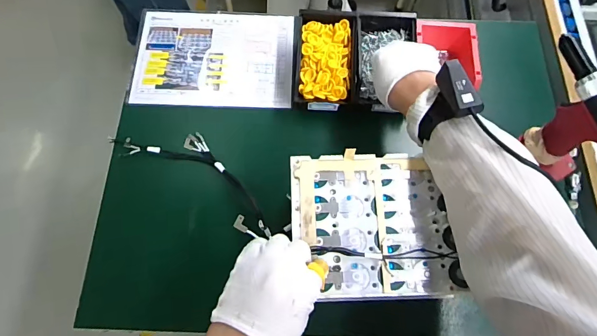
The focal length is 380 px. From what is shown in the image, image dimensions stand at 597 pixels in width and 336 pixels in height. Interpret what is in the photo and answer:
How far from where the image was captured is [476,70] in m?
0.647

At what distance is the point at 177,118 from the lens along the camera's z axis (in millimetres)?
678

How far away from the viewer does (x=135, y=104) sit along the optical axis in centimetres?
68.6

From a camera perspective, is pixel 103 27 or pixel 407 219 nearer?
pixel 407 219

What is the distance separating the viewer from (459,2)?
4.133ft

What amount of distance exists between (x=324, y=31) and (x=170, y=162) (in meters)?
0.358

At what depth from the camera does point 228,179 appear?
63.7 centimetres

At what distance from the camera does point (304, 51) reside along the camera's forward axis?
2.219 ft

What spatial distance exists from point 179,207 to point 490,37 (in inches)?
29.10

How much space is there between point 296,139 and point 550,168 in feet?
1.300

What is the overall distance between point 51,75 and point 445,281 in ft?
6.562

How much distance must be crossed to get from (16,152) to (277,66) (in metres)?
1.666

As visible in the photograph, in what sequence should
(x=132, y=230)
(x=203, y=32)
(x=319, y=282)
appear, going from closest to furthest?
(x=319, y=282) < (x=132, y=230) < (x=203, y=32)

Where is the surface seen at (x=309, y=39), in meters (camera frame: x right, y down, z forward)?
(0.019, -0.228, 0.680)

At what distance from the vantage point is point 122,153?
649 millimetres

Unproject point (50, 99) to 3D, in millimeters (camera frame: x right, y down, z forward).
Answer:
(-1173, -323, 1805)

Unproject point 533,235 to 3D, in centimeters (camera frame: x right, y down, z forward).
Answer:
(21.2, 6.0, 34.3)

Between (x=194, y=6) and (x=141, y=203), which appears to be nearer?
(x=141, y=203)

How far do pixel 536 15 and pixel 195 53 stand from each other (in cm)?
69.0

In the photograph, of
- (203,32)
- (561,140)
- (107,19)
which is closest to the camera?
(561,140)

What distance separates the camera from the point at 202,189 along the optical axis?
0.631 meters

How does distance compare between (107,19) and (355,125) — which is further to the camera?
(107,19)

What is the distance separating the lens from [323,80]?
0.667 m
